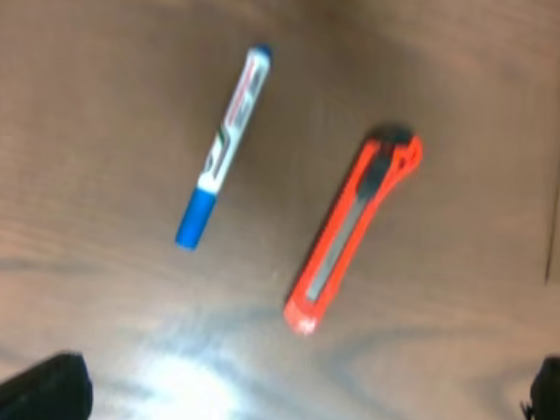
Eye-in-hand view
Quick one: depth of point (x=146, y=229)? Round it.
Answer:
approximately 12 in
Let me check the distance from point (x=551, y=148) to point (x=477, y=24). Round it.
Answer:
approximately 4 in
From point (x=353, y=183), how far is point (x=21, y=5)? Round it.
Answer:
approximately 10 in
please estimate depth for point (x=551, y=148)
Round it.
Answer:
approximately 13 in
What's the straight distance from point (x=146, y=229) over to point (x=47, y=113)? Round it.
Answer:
approximately 4 in
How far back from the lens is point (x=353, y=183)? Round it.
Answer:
approximately 12 in
